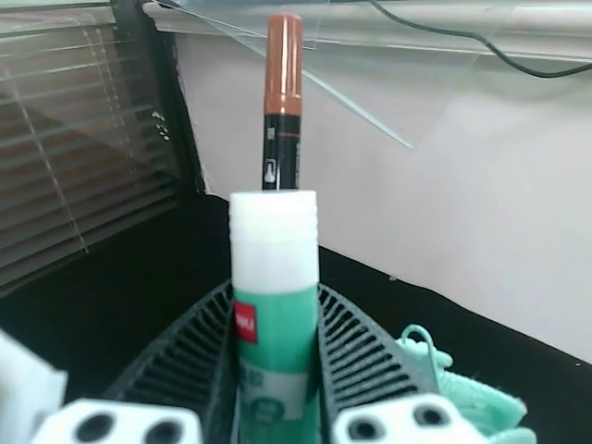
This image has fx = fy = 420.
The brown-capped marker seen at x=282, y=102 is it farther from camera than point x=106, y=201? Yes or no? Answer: No.
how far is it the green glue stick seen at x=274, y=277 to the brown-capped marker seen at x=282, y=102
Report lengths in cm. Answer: The distance is about 4.4 cm.
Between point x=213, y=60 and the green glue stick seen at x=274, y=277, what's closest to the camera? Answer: The green glue stick seen at x=274, y=277 is closest.
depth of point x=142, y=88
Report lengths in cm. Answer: The depth is 72.3 cm.
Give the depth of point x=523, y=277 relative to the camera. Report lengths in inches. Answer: 18.9 in or so.
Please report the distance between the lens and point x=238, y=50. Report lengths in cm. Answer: Point x=238, y=50 sits about 66.2 cm away.
